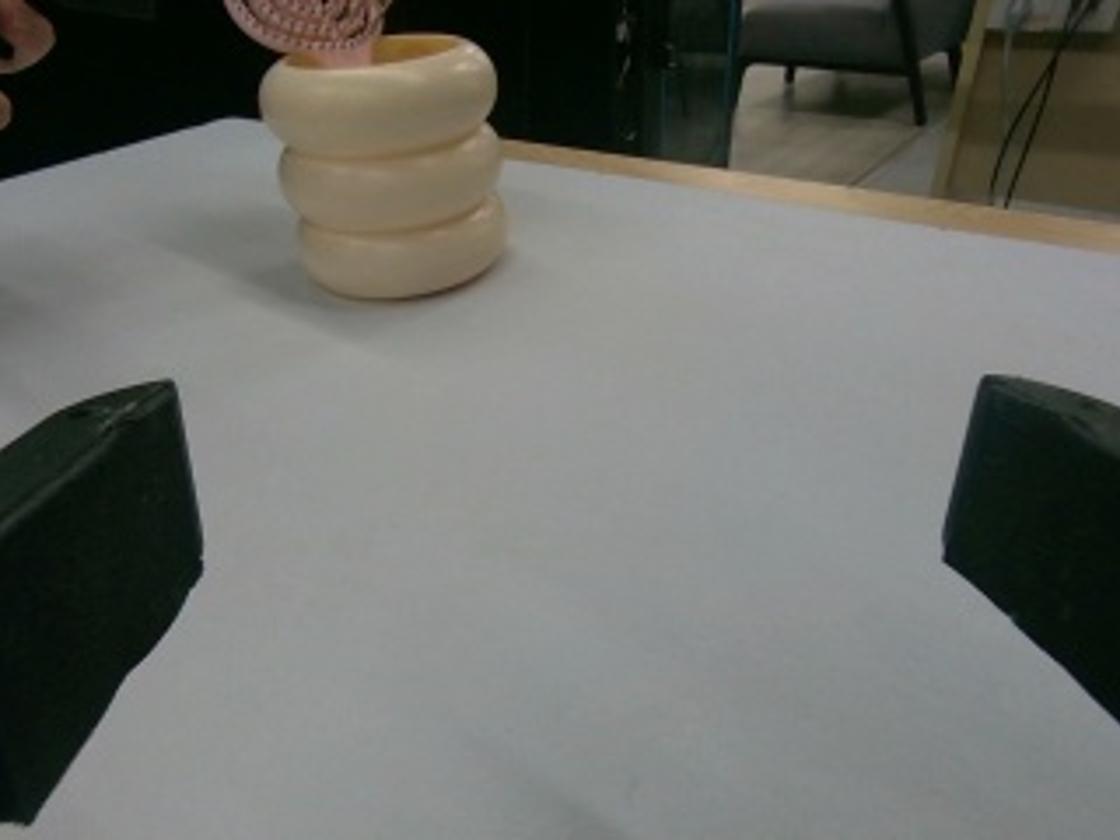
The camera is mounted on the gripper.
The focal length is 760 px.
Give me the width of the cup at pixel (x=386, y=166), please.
Something like 9.7 centimeters.
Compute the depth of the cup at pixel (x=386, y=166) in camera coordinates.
31.4 centimeters or so.
